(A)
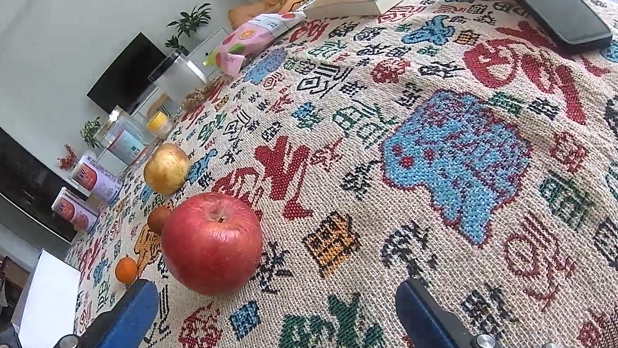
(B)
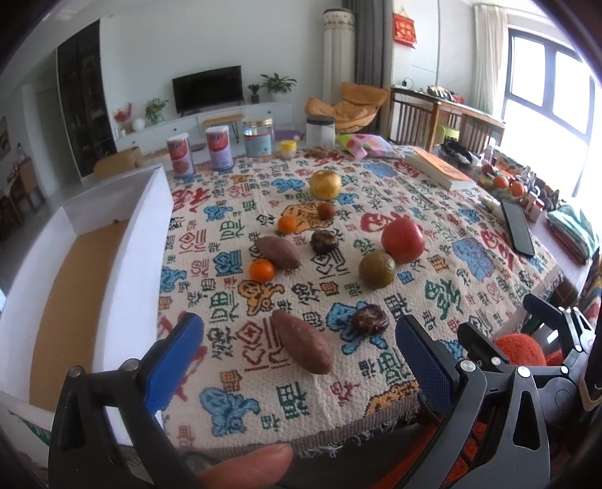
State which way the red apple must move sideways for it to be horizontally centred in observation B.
left
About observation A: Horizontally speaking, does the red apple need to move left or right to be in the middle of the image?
right
